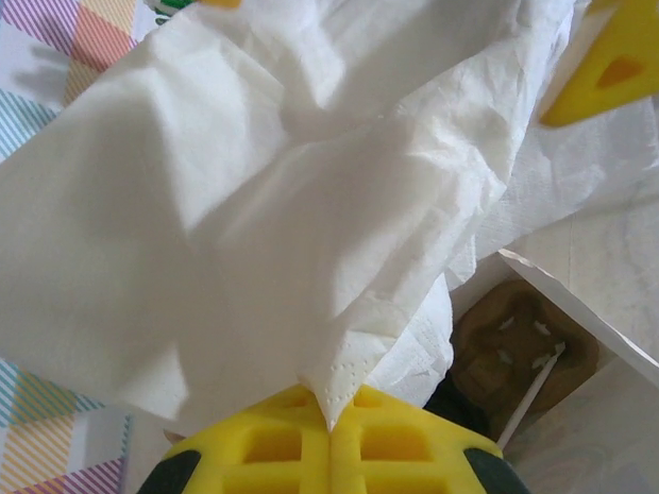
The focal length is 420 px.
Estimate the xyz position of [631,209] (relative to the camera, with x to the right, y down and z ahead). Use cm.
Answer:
(29.5, -3.6, 40.4)

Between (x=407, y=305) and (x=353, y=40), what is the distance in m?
0.089

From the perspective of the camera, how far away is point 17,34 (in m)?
0.552

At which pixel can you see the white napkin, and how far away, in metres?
[257, 204], 0.115 metres

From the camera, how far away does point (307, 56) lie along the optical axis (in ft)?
0.408

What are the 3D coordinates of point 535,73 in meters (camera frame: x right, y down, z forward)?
(0.050, -0.042, 0.101)

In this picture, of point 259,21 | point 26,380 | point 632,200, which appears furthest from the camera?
point 26,380

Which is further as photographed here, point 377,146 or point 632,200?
point 632,200

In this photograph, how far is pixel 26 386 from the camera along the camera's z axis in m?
0.563

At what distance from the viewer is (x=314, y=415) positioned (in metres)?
0.073

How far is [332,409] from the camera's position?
0.073m

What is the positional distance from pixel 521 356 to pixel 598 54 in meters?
0.413

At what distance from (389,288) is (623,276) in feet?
1.367

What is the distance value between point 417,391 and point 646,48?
0.100 m

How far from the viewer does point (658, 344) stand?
380 millimetres

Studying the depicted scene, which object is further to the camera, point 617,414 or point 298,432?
point 617,414

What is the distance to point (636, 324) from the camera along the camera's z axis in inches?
15.33

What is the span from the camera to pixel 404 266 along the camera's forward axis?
0.279 feet
